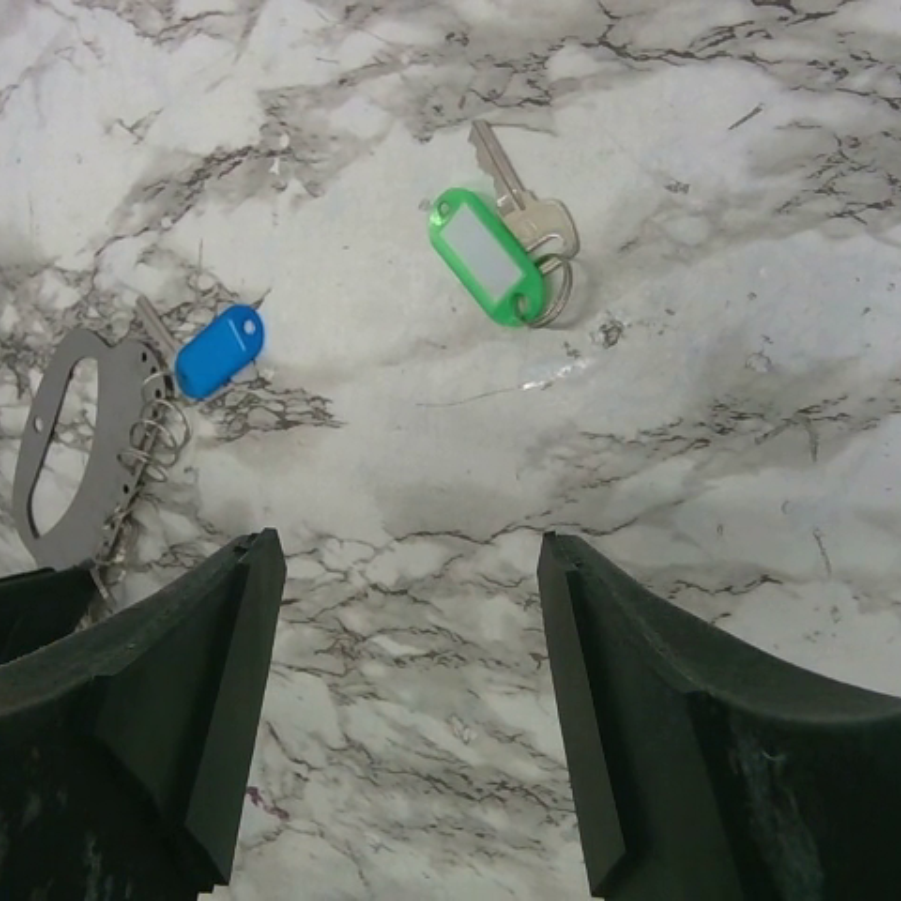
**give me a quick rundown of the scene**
The gripper is open over a white and grey marble-patterned surface. A key with a green tag lies near the top centre, and a blue tag with a key partly showing sits to the left. Beside that is a flat grey holder with metal rings along its edge.

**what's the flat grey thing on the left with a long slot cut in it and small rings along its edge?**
a key ring holder

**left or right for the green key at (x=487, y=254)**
right

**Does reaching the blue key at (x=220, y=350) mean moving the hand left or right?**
left

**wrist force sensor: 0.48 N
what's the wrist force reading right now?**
The wrist force sensor reads 0.48 N.

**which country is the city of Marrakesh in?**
Marrakesh is in Morocco.

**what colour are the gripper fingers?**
The gripper fingers are black.

